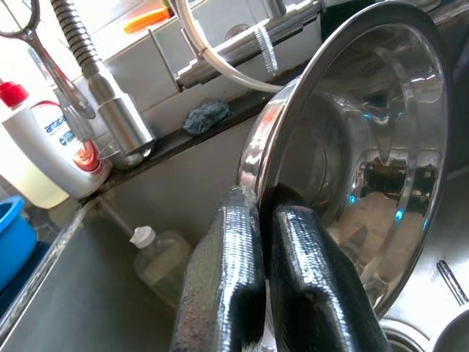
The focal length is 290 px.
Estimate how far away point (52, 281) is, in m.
0.297
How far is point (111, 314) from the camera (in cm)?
34.6
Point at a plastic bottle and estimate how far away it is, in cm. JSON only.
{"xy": [38, 127], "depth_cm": 35.1}
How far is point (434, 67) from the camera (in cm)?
15.4
